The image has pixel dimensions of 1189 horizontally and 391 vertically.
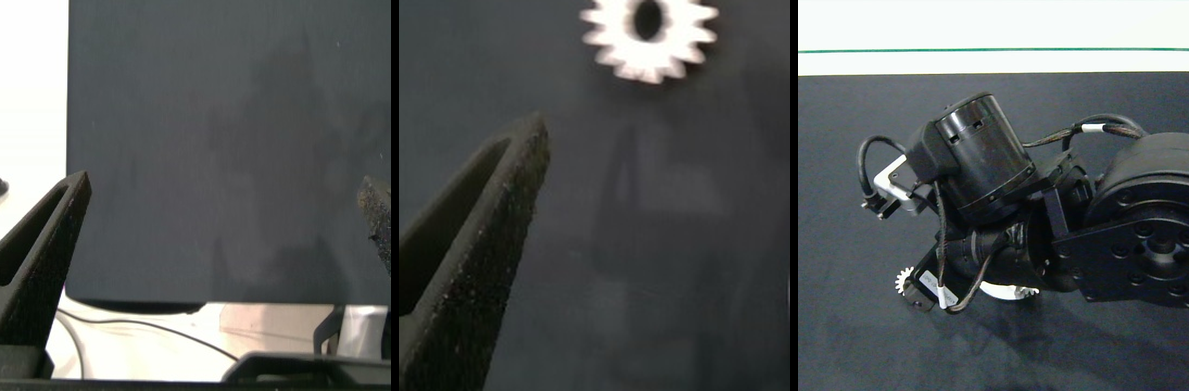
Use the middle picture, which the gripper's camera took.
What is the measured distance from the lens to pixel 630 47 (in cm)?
20.8

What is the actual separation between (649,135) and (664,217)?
0.03 m

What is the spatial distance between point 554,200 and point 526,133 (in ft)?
0.42

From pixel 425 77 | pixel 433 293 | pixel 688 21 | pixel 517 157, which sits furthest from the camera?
pixel 425 77

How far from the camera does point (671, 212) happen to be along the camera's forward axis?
232 mm

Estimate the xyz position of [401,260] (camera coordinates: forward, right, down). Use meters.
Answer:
(0.094, -0.026, 0.009)

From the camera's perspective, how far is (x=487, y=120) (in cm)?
25.0

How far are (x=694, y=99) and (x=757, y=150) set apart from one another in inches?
1.20

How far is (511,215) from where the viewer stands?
110mm

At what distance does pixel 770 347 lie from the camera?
0.23 meters

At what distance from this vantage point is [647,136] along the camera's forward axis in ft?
0.76

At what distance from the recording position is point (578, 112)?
0.24 metres

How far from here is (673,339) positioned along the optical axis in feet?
0.78

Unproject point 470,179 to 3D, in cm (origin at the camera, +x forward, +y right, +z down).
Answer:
(10.8, -2.0, -0.3)

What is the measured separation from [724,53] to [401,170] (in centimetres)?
13.8

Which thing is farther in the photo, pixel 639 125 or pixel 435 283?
pixel 639 125

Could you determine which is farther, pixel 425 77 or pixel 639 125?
pixel 425 77

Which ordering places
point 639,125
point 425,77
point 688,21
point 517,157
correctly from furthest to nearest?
point 425,77
point 639,125
point 688,21
point 517,157

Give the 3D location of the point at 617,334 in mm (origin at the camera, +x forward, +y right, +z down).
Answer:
(245, 10, 54)

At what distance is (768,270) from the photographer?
0.733 feet

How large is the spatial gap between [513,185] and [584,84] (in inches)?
5.27

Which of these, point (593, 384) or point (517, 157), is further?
point (593, 384)

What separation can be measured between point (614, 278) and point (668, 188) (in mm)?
42
